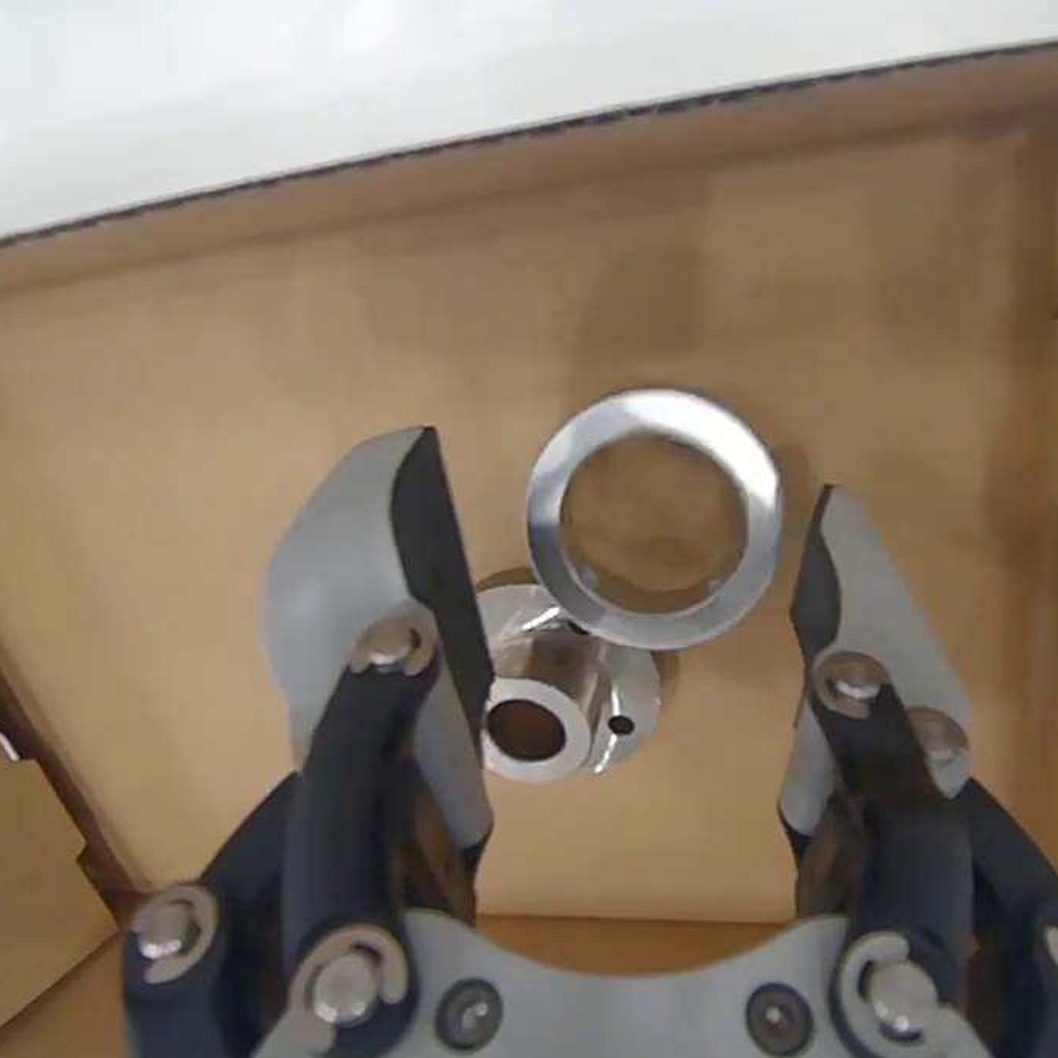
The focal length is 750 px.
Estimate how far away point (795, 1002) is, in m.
0.061
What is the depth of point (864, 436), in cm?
14.5
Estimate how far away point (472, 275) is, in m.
0.142
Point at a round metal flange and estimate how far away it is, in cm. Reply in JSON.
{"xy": [666, 413], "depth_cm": 14.0}
